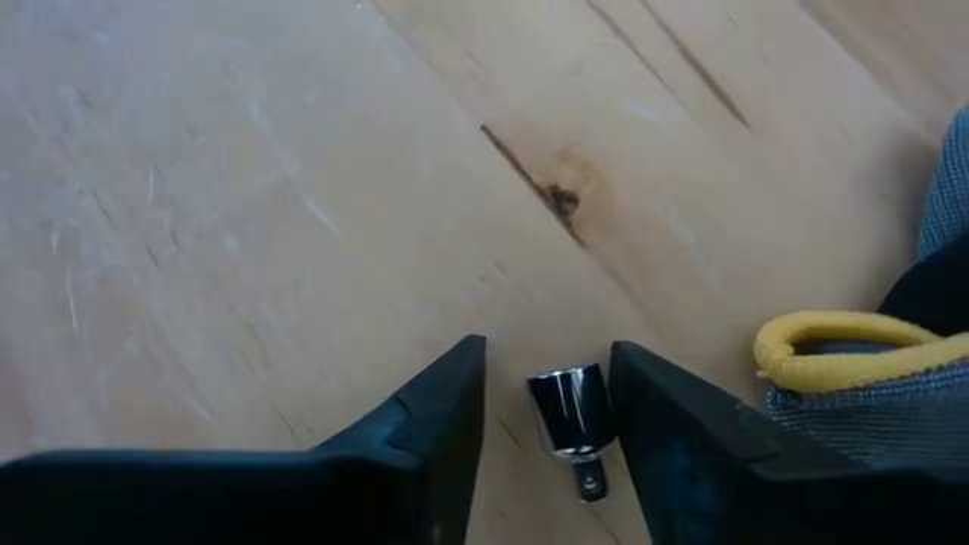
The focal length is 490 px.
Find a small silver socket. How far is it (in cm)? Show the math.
Location: (568, 417)
Endpoints: (561, 370), (603, 495)
Size in the image = √((603 - 561)² + (495 - 370)²) = 132 px
True size ≈ 2.5 cm
Distance = focal length × true size / size in the image = 490 × 2.5 / 132 = 9.3 cm
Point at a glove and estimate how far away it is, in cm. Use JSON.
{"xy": [877, 364], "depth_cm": 8.5}
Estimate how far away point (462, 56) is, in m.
0.11
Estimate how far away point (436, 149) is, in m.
0.10
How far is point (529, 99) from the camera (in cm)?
10.6
